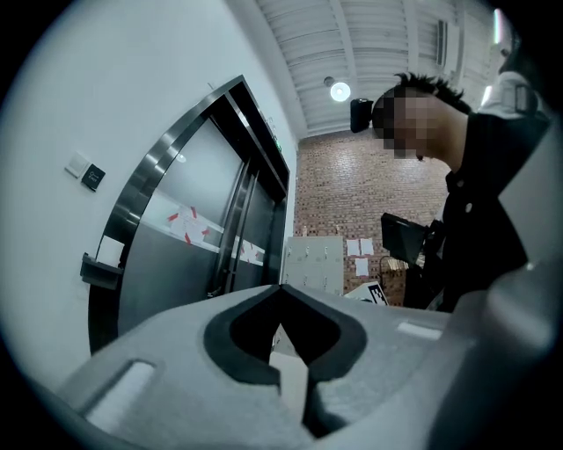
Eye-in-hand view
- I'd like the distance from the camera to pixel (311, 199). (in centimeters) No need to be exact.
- 290 cm
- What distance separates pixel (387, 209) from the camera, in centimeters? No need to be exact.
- 217 cm
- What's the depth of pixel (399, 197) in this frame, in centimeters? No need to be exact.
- 215 cm
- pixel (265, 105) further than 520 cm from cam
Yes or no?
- no
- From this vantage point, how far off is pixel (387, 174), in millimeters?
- 2468 mm
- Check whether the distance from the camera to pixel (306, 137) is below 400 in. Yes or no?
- yes
